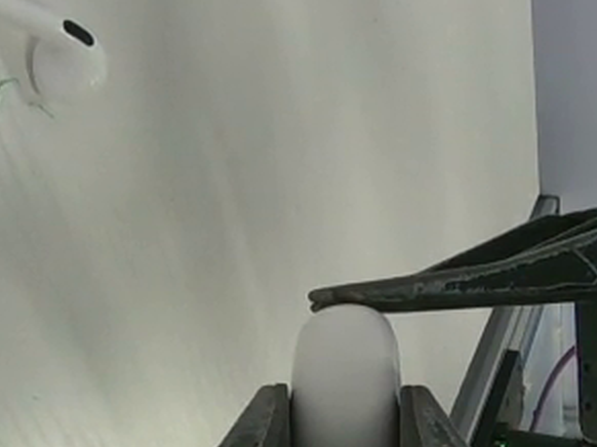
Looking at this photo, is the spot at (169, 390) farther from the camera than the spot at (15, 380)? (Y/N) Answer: Y
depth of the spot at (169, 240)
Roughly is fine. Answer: 22 centimeters.
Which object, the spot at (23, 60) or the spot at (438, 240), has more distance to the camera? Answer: The spot at (438, 240) is more distant.
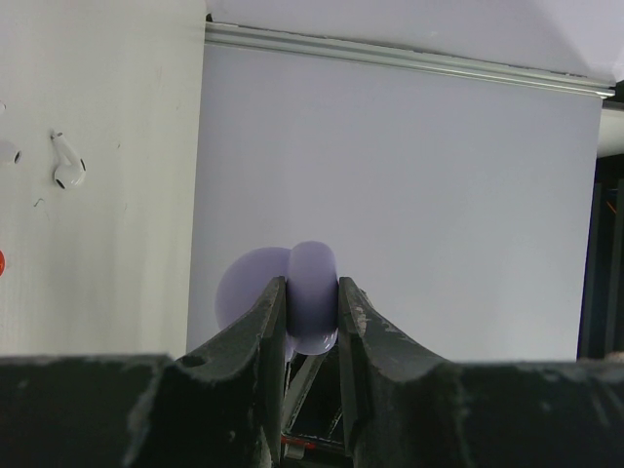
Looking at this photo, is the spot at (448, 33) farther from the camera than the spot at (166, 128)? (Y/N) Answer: Y
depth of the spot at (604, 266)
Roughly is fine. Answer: 232 centimeters.
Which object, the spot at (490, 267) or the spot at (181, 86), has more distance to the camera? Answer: The spot at (490, 267) is more distant.
